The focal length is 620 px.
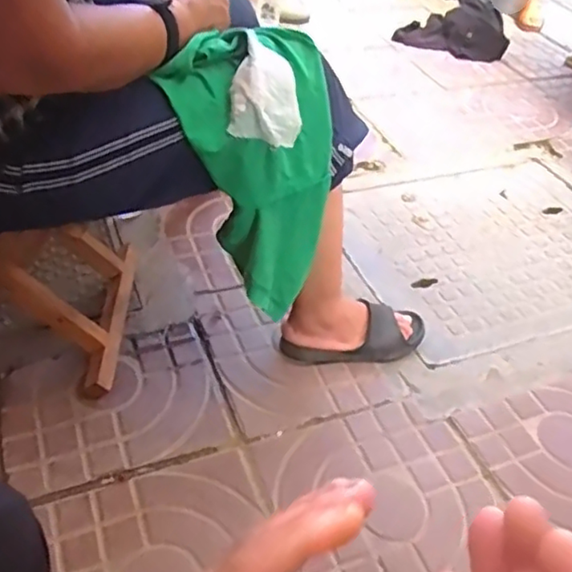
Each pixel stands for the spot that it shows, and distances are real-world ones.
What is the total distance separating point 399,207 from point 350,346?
0.459 m

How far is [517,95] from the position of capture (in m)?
1.705

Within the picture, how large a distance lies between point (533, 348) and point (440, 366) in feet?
0.602

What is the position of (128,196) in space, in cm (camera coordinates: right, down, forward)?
(-17.6, -10.1, 69.6)

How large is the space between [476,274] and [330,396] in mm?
431

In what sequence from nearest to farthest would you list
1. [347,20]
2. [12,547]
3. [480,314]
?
1. [12,547]
2. [480,314]
3. [347,20]

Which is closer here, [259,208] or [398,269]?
[259,208]

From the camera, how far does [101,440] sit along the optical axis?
33.43 inches

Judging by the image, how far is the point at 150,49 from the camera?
63.2 cm

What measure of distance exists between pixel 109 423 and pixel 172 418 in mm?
86

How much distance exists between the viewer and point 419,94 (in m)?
1.688

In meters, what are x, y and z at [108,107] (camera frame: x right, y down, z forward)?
(-0.187, -0.188, 0.654)

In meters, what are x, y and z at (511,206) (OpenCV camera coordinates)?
(0.493, -0.174, 1.358)

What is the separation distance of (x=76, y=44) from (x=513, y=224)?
1.021m

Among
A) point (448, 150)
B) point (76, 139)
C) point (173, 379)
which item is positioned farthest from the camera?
point (448, 150)

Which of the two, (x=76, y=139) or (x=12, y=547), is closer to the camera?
(x=12, y=547)

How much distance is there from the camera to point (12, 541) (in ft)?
1.150

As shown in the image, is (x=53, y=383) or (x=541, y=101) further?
(x=541, y=101)

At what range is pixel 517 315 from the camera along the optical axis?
1.129m

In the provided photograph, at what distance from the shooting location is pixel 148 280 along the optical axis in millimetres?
1069

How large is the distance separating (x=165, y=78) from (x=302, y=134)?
16.6 centimetres

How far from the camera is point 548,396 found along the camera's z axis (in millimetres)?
989

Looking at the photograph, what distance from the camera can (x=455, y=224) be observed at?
1302mm
